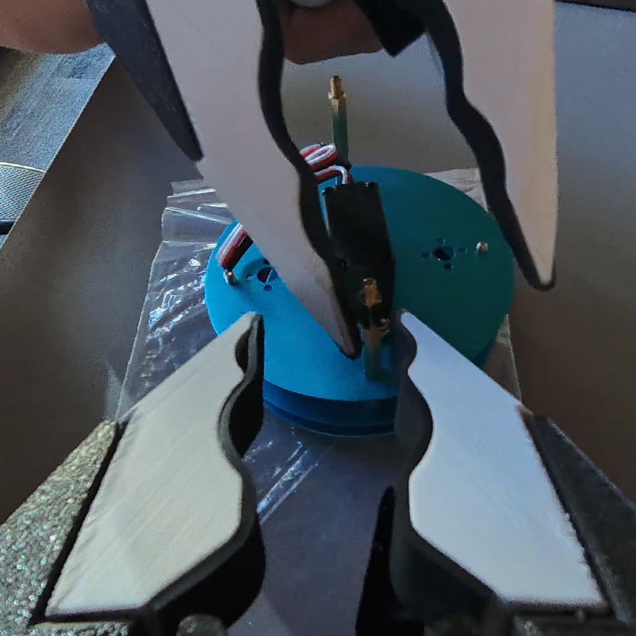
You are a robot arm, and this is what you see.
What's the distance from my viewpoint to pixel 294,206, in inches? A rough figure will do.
Approximately 5 in.
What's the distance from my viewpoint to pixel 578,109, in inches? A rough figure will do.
Approximately 12 in.
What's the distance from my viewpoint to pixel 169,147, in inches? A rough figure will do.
Approximately 13 in.
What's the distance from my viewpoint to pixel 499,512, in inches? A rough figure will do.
Approximately 3 in.
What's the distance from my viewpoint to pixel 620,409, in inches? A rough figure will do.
Approximately 8 in.
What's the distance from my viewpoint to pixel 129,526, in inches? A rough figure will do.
Approximately 3 in.
